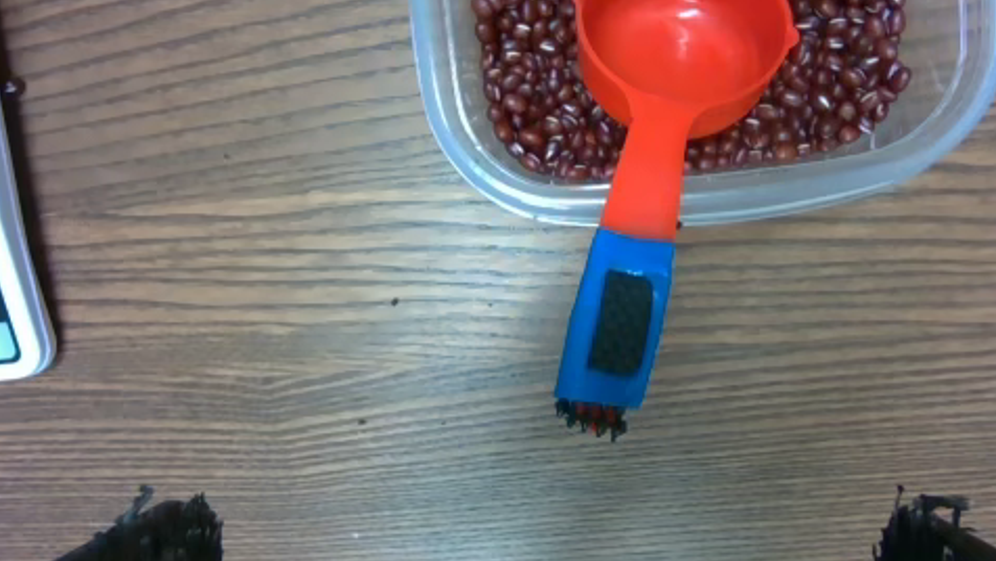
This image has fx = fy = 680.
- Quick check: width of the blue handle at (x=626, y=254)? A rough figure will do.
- 2 centimeters.
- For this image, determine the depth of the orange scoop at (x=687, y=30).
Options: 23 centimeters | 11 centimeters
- 23 centimeters
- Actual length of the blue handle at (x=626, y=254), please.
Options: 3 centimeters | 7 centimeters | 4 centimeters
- 4 centimeters
